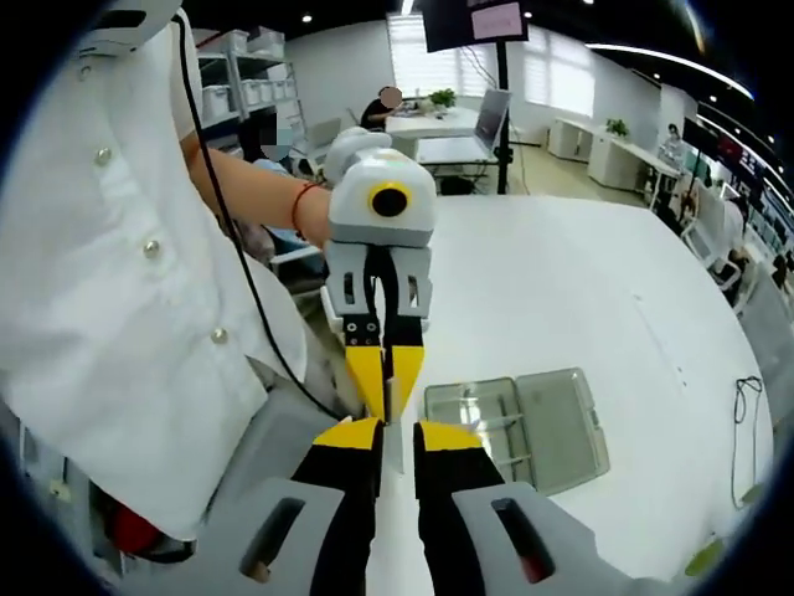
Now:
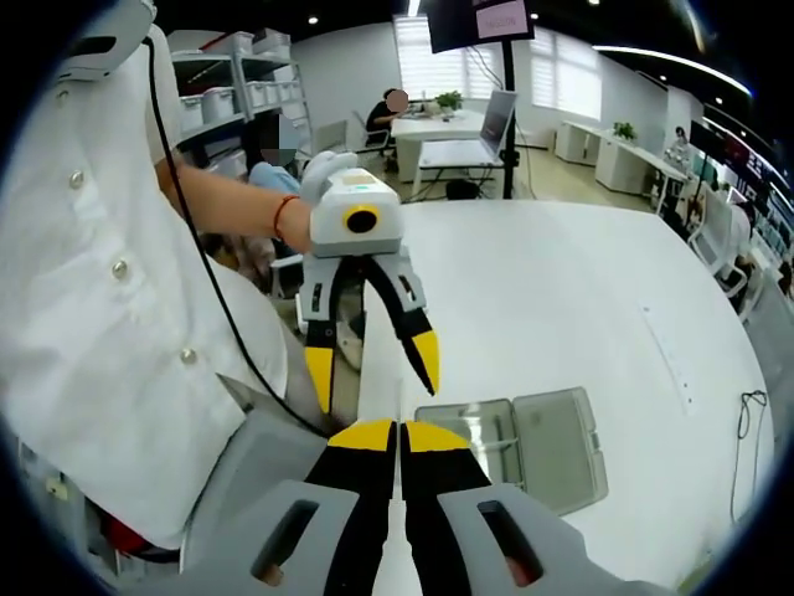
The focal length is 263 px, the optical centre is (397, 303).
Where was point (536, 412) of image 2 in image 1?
[537, 391]
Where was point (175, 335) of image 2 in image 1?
[207, 315]
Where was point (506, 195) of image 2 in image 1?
[501, 191]
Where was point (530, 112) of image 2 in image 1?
[523, 109]
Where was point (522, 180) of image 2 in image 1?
[516, 176]
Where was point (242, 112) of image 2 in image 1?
[237, 110]
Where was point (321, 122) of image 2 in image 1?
[316, 120]
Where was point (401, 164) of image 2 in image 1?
hidden
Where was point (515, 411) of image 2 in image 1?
[518, 389]
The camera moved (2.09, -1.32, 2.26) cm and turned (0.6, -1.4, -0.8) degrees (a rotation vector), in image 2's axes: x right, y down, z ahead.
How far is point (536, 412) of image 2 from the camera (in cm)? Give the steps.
Same point in image 1: (537, 391)
Lens distortion: too large to triangulate
Estimated depth ≈ 27.6 cm
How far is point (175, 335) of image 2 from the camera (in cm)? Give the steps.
Same point in image 1: (207, 315)
Lens distortion: too large to triangulate
Estimated depth ≈ 13.3 cm
